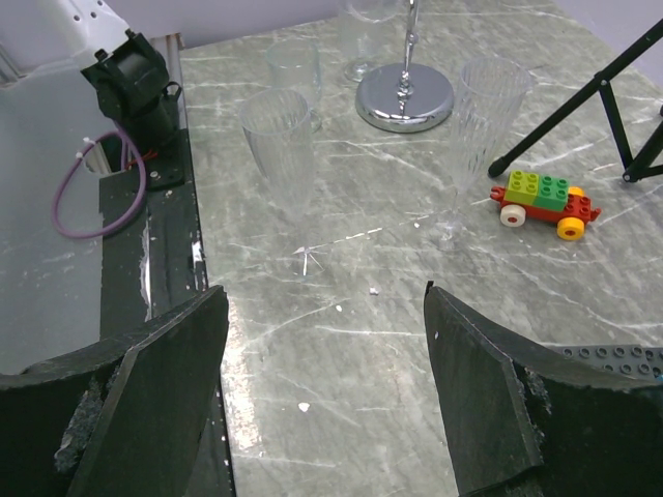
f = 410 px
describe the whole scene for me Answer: Two black gripper fingers reach over a grey marble-look surface with several clear glasses and a round chrome stand base on it. A colourful toy car made of bricks sits to the right by some black legs, and a grey studded piece is partly visible at the right edge. On the left there's a white and black device with a purple cable.
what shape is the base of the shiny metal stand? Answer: It's a round, flat disc.
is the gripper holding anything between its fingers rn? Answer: No, nothing between them.
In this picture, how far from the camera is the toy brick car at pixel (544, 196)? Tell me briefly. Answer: Roughly 45.0 cm from the viewpoint.
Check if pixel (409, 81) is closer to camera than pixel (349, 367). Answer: No.
